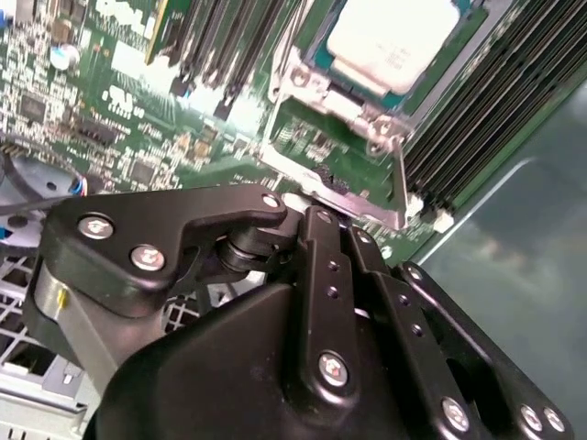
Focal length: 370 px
the spot at pixel <524, 404> distance from lens: 0.08m
the cpu cover seen at <295, 86> range from camera: 0.16m
the spot at pixel <303, 273> camera range: 0.09m
the spot at pixel <49, 177> or the spot at pixel <118, 82> nearer camera: the spot at pixel <118, 82>
farther of the spot at pixel <478, 185> and the spot at pixel <349, 379>: the spot at pixel <478, 185>
point-to-point distance the spot at pixel <478, 185>–the cpu cover seen at <295, 86>: 0.11m
distance camera to the spot at pixel <25, 85>: 0.17m
distance from the spot at pixel <303, 273> to the spot at pixel <25, 85>: 0.17m
